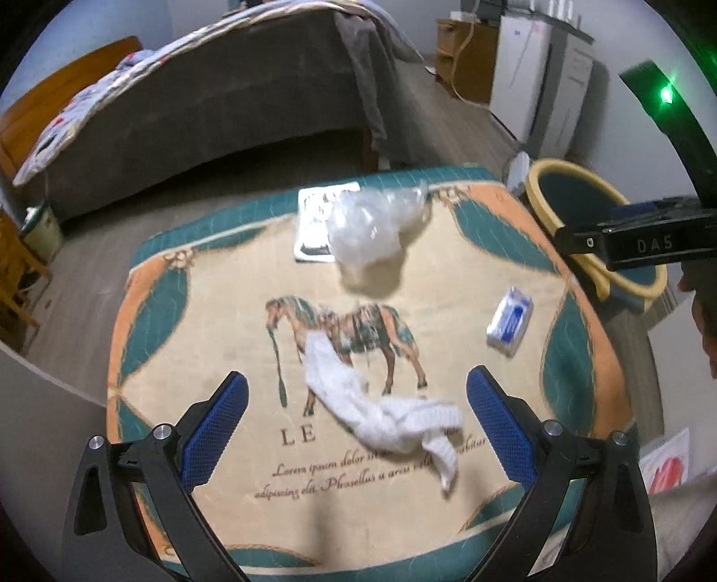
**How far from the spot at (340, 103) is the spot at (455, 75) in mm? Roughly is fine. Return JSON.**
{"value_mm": 1030}

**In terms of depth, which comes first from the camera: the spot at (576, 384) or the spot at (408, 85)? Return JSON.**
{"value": "spot at (576, 384)"}

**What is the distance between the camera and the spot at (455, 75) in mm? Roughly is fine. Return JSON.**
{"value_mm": 1056}

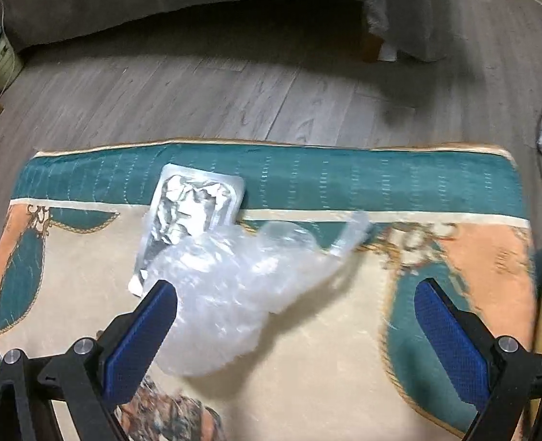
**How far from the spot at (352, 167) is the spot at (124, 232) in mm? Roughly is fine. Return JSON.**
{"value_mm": 170}

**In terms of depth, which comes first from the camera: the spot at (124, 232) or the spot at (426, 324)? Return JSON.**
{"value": "spot at (426, 324)"}

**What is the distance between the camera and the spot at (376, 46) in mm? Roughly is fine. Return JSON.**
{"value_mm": 483}

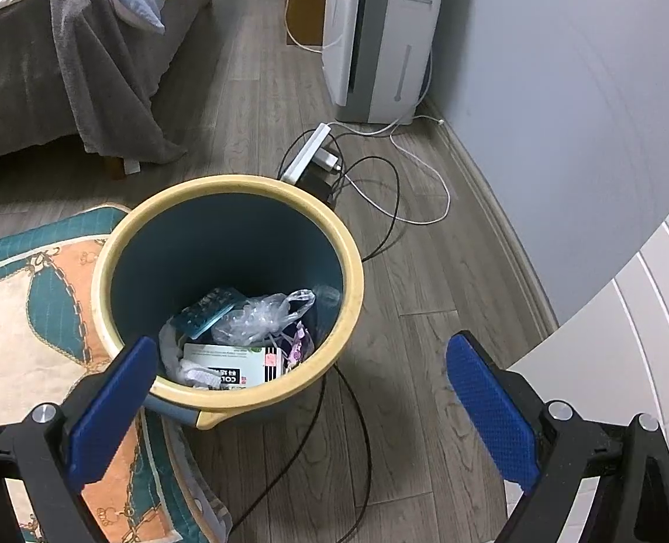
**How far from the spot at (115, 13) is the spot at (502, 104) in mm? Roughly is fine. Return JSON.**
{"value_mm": 825}

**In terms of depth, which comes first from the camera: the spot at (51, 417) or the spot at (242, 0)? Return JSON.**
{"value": "spot at (51, 417)"}

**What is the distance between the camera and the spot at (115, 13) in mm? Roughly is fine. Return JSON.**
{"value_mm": 474}

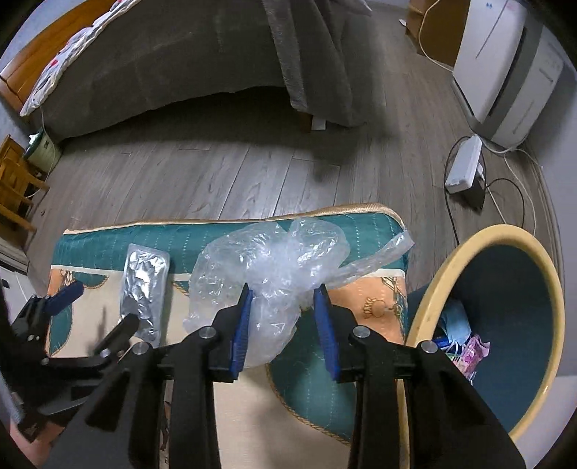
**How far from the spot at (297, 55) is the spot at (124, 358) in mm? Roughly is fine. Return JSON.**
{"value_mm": 453}

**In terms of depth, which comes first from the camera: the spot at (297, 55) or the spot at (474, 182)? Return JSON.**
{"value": "spot at (297, 55)"}

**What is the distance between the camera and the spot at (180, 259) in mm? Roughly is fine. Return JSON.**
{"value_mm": 188}

